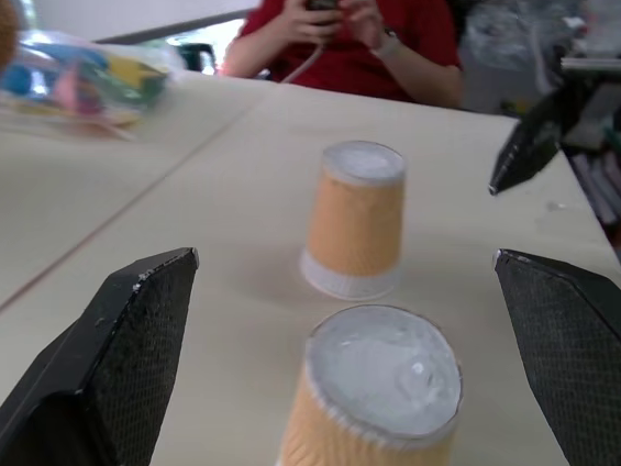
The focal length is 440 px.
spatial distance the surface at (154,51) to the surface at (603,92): 53.1cm.
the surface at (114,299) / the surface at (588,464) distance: 8.0cm.
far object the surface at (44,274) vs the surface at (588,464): The surface at (44,274).
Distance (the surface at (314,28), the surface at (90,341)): 89.9cm.
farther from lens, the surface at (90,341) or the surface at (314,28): The surface at (314,28).
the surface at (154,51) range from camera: 57.1cm.
